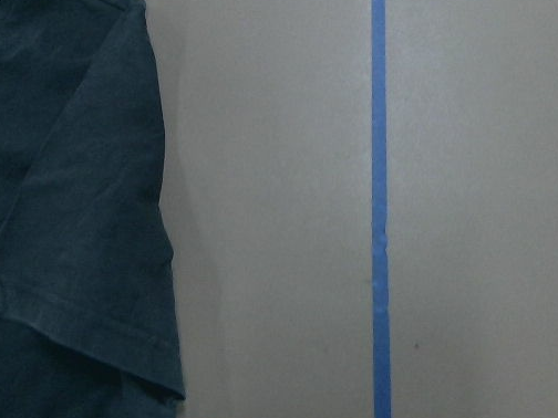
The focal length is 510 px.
Is the distance from the camera to the surface at column 484, row 289 greater than the distance to the surface at column 516, row 13? (yes/no) No
Tell me the distance from the viewpoint to the surface at column 360, row 289. In inches, please. 12.9 inches
I want to know how far the surface at column 500, row 61 is from the camera. In inches, please. 14.7 inches
